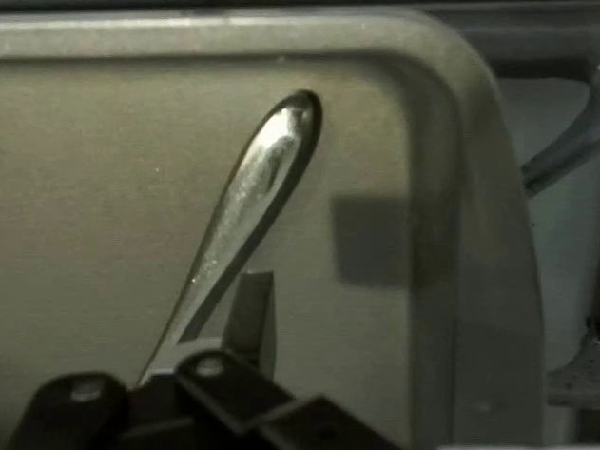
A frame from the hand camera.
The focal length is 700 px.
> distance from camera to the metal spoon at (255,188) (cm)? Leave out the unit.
18.8
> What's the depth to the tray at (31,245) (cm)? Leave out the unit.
21.5
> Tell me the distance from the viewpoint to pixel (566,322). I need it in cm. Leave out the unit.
22.9
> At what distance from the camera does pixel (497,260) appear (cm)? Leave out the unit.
13.5
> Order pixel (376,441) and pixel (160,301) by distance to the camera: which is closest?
pixel (376,441)
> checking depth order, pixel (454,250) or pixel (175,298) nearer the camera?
pixel (454,250)
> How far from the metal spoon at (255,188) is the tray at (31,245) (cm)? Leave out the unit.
7.6
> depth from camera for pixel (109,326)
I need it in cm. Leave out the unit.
22.6
